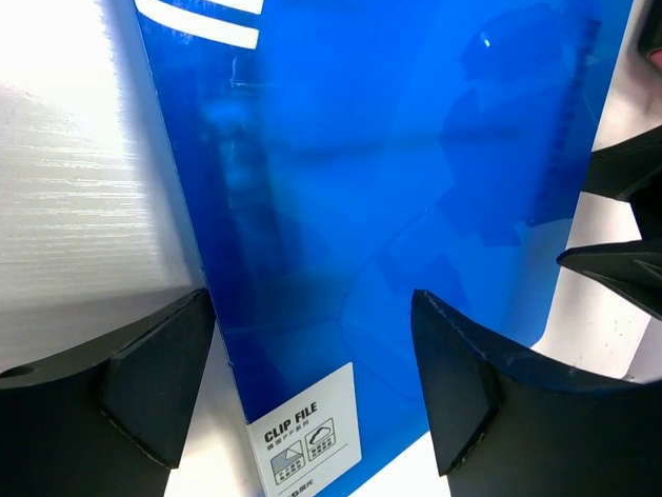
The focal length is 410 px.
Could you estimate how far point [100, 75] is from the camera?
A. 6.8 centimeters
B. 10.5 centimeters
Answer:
B.
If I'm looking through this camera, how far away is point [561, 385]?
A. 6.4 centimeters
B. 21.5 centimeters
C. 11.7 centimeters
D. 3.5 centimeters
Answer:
A.
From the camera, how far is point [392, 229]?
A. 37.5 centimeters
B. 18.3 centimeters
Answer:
B.
